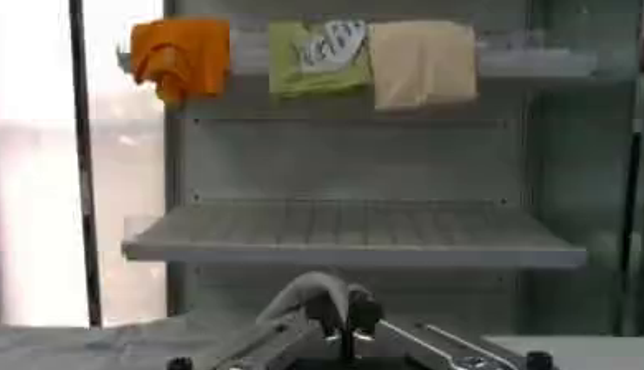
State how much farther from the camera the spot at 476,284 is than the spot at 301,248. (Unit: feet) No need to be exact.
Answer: 1 ft
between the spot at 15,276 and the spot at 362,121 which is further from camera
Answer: The spot at 15,276
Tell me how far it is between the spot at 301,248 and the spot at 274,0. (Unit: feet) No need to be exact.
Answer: 2 ft
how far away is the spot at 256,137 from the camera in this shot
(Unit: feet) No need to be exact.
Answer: 5 ft
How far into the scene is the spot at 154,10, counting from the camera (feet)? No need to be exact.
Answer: 5 ft
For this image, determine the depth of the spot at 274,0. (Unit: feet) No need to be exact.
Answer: 5 ft
